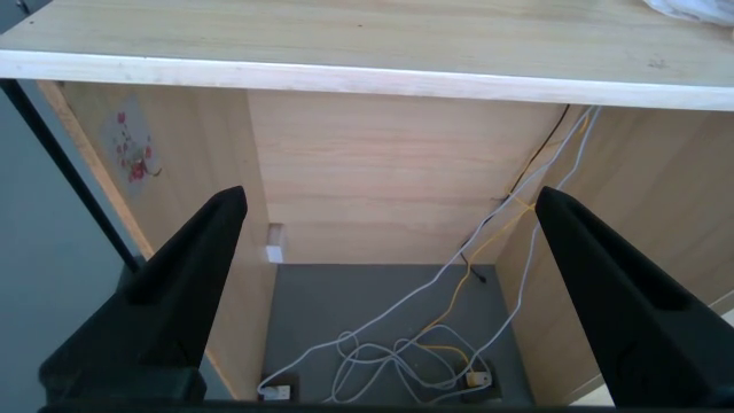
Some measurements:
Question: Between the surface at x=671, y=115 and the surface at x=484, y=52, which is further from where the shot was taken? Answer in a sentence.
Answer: As for the surface at x=484, y=52 and the surface at x=671, y=115, the farther away is the surface at x=671, y=115.

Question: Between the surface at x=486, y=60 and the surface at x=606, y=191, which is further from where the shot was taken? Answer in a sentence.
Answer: As for the surface at x=606, y=191 and the surface at x=486, y=60, the farther away is the surface at x=606, y=191.

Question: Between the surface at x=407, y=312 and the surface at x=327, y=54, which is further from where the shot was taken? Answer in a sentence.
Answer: As for the surface at x=327, y=54 and the surface at x=407, y=312, the farther away is the surface at x=407, y=312.

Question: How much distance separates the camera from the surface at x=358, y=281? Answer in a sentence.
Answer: The depth of the surface at x=358, y=281 is 121.9 centimeters.

